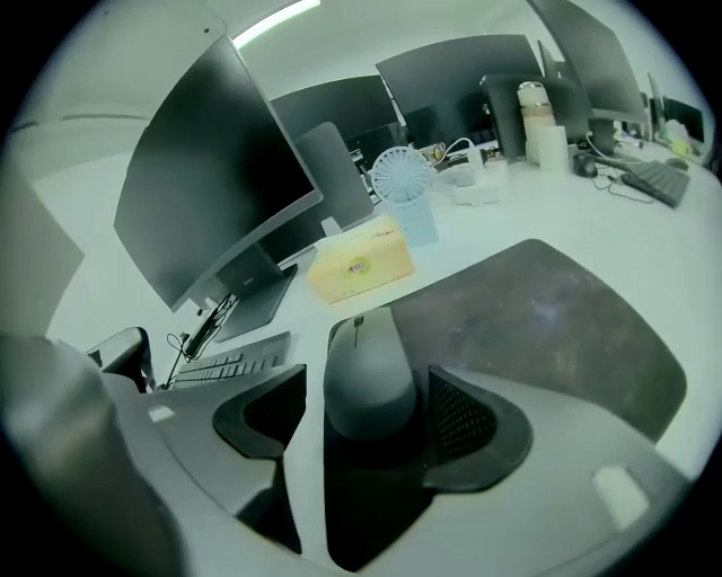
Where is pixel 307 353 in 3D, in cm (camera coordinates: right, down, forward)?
(-6.0, 7.5, 17.3)

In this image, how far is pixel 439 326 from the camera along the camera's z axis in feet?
0.419

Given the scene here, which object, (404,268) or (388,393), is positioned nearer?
(388,393)

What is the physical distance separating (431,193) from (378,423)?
45.4cm

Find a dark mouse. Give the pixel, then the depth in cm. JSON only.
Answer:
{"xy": [364, 371], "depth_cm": 9.3}

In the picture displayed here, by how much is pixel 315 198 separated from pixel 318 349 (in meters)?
0.183

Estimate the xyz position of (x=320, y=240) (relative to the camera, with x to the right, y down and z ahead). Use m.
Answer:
(-0.060, -0.063, 0.236)

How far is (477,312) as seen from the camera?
4.69 inches

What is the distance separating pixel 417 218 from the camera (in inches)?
8.11

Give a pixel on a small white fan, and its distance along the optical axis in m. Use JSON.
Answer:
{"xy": [401, 182], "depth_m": 0.183}

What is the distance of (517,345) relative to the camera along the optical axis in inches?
3.42

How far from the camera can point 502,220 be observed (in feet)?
0.609

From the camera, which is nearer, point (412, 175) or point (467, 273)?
point (467, 273)

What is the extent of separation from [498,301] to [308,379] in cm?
18.0

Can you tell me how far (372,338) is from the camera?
114mm

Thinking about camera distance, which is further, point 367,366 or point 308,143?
point 308,143

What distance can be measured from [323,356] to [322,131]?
0.407m

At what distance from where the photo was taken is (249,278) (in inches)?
13.84

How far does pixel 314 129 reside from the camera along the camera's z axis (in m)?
0.270
